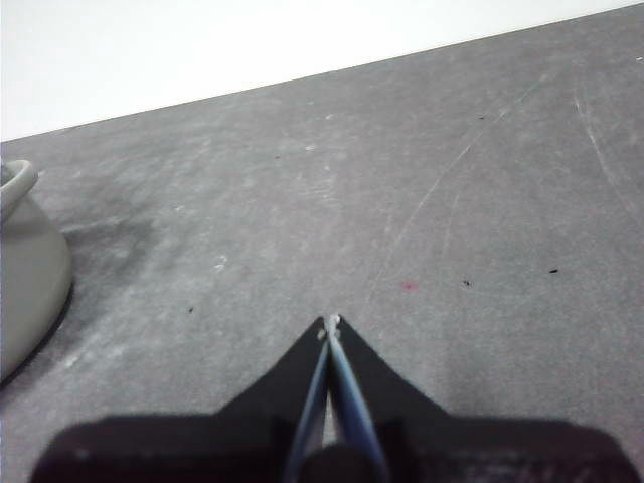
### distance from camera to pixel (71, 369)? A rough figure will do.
The estimated depth of pixel (71, 369) from the camera is 31 cm.

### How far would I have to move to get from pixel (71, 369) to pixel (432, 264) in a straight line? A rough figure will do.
The actual distance between pixel (71, 369) and pixel (432, 264) is close to 26 cm.

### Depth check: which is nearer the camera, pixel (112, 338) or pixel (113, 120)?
Checking pixel (112, 338) against pixel (113, 120), the one with less depth is pixel (112, 338).

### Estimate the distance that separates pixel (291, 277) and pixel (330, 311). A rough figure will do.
The distance separating pixel (291, 277) and pixel (330, 311) is roughly 5 cm.

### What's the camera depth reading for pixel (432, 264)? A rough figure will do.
The distance from the camera to pixel (432, 264) is 31 cm.

